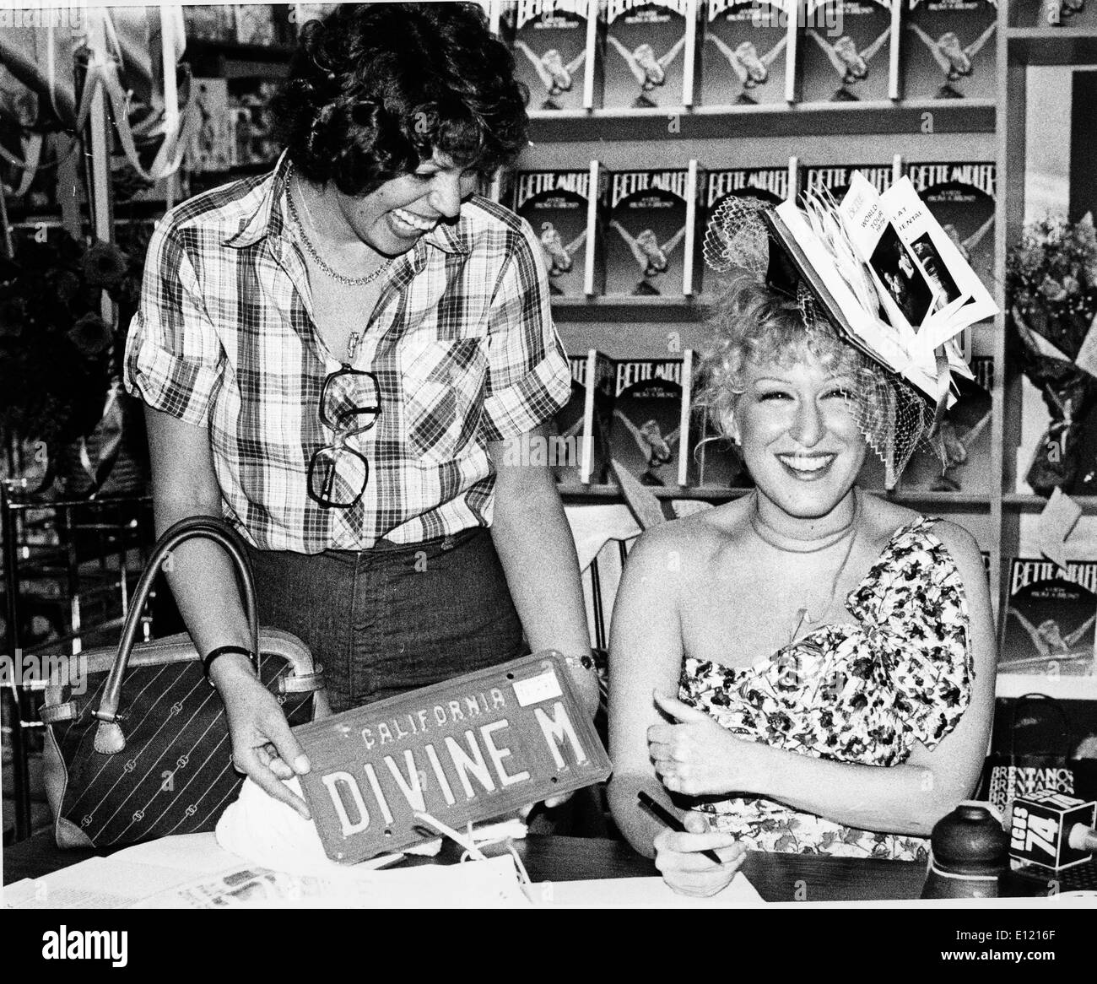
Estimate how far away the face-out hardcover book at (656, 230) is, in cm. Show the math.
Endpoints: (653, 170), (647, 296)
Real size: about 32.1 cm
Size in the image = sqrt((653 - 647)^2 + (296 - 170)^2) = 126 px
Focal length: about 1280 px
Distance = focal length * real size / size in the image = 1280 * 32.1 / 126 = 326.1 cm
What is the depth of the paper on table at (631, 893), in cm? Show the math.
Endpoints: (528, 897), (756, 890)
Real size: about 24.9 cm
Size in the image = sqrt((756 - 528)^2 + (897 - 890)^2) = 228 px
Distance = focal length * real size / size in the image = 1280 * 24.9 / 228 = 139.8 cm
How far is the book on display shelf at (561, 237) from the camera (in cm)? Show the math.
Endpoints: (560, 170), (560, 296)
Real size: about 32.5 cm
Size in the image = 296 - 170 = 126 px
Distance = focal length * real size / size in the image = 1280 * 32.5 / 126 = 330.2 cm
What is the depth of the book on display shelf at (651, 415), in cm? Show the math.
Endpoints: (652, 359), (645, 485)
Real size: about 32.6 cm
Size in the image = sqrt((652 - 645)^2 + (485 - 359)^2) = 126 px
Distance = focal length * real size / size in the image = 1280 * 32.6 / 126 = 331.2 cm
